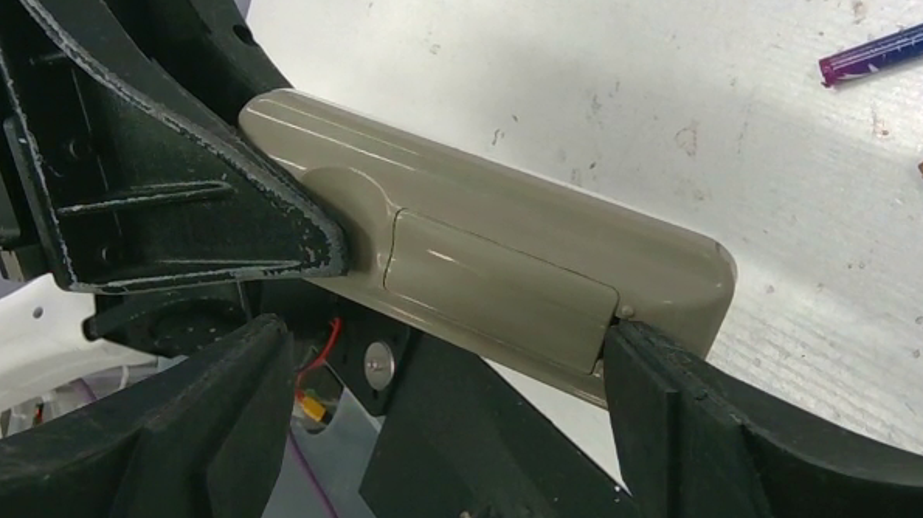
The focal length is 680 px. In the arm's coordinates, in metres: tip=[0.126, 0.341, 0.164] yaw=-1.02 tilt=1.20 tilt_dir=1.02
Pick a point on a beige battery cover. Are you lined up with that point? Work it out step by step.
Beige battery cover: at (500, 259)
Going straight down, the gripper lands at: (494, 328)
Error right in the picture: about 0.006 m
Error up in the picture: about 0.016 m
Picture right, in the arm's axes = (cos(yaw), sin(yaw)) = (cos(-1.02), sin(-1.02)) = (0.523, -0.852)
Picture up, in the arm's axes = (-sin(yaw), cos(yaw)) = (0.852, 0.523)
Move = error right * picture right + error up * picture up = 0.006 * (0.523, -0.852) + 0.016 * (0.852, 0.523) = (0.017, 0.003) m
Goal = tip + move = (0.126, 0.341) + (0.017, 0.003) = (0.143, 0.344) m
Distance to move = sqrt(0.017^2 + 0.003^2) = 0.017 m
Lined up (within 0.02 m)? 0.017 < 0.02, so yes
